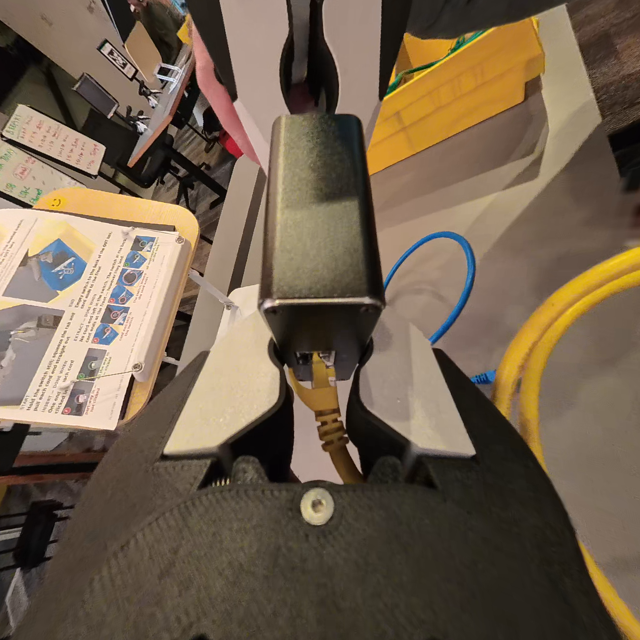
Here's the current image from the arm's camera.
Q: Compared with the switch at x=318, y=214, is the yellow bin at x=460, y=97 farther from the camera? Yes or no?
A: yes
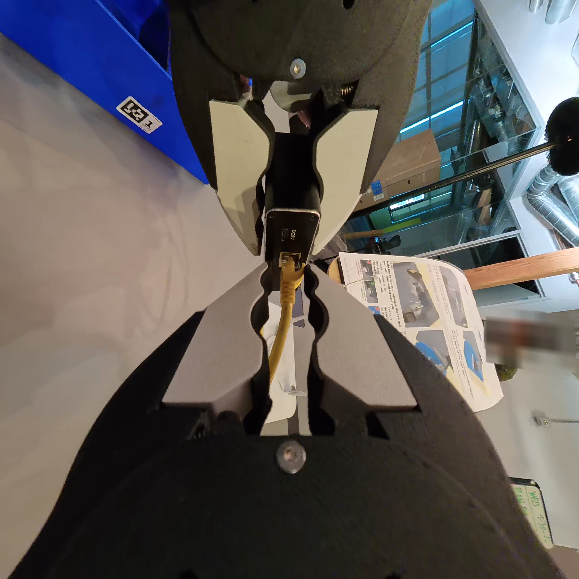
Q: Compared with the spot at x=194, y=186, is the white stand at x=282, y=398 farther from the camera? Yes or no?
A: yes
